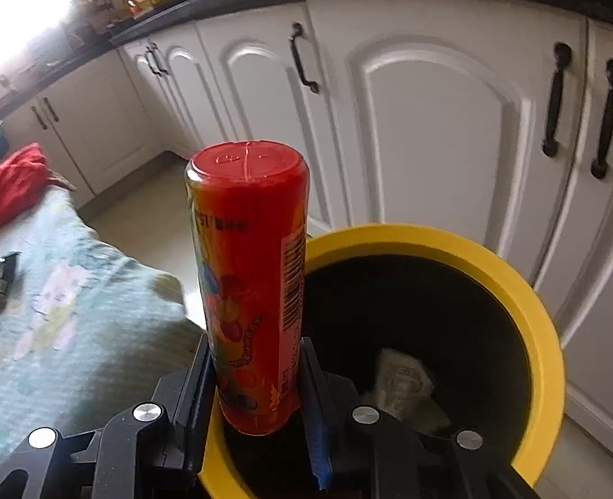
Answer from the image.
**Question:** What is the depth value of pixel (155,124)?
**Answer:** Roughly 1458 millimetres.

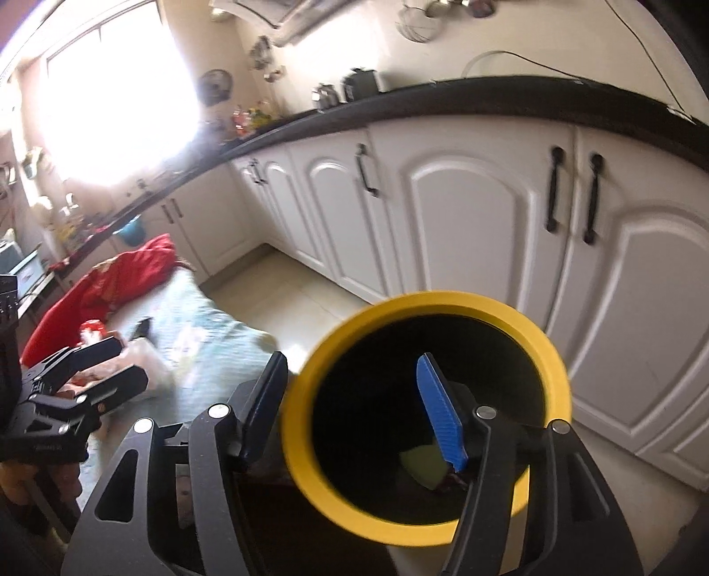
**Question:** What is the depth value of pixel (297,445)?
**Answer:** Roughly 213 millimetres.

